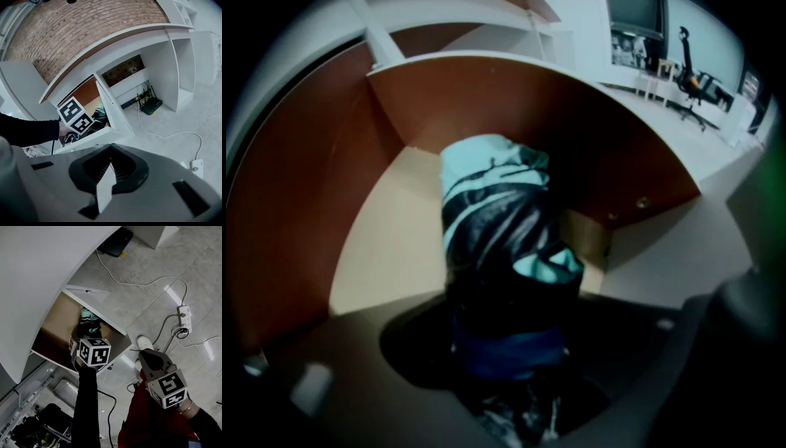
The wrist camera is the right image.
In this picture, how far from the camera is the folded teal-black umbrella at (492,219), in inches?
2.6
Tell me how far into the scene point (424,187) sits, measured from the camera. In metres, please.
0.112
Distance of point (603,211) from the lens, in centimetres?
10.9
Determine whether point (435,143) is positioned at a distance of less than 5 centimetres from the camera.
No.
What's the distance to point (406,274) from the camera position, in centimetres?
9.1
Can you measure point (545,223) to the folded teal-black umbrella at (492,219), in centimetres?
2.8
